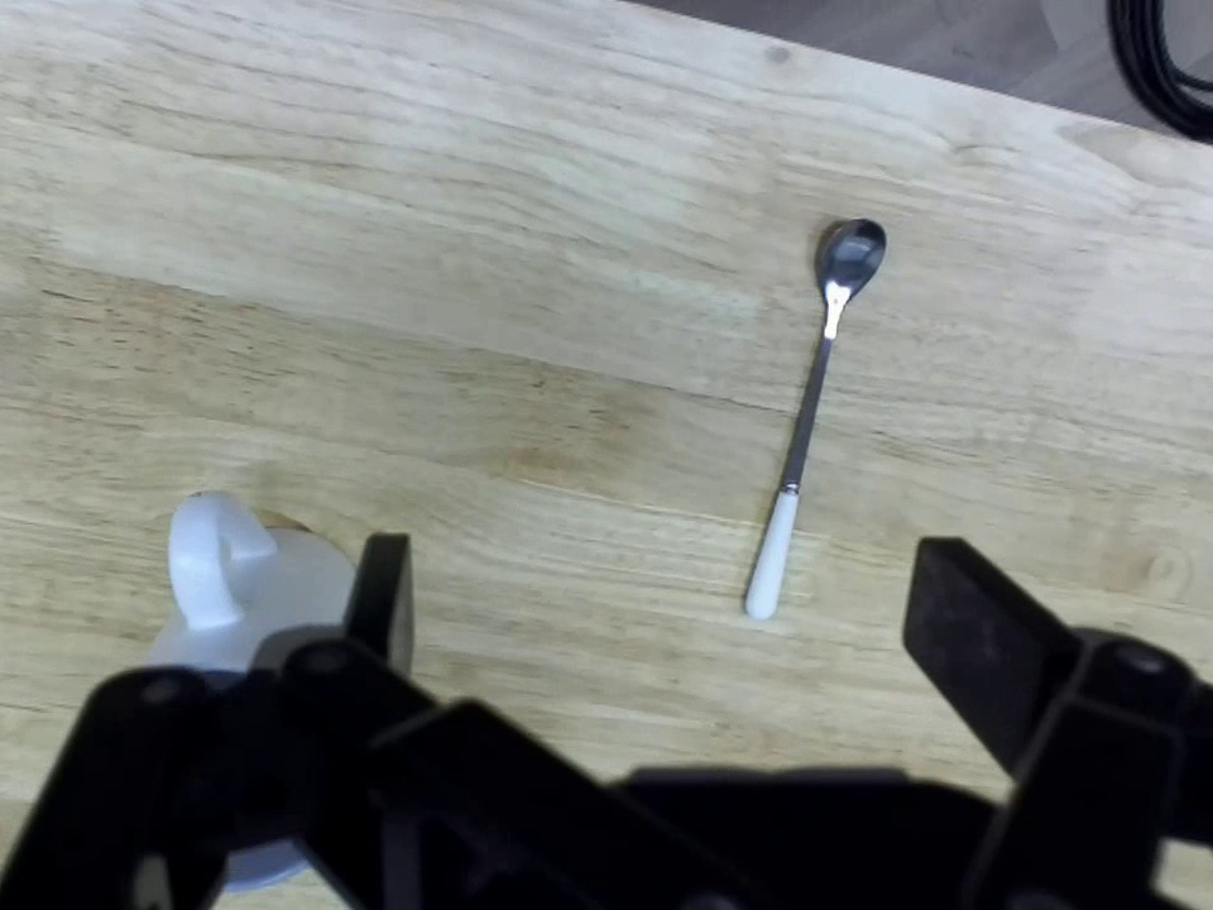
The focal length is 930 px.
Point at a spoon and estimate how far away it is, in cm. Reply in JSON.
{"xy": [856, 242], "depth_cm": 36.3}
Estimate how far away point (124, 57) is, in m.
0.344
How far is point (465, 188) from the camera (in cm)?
36.3
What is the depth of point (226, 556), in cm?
30.0
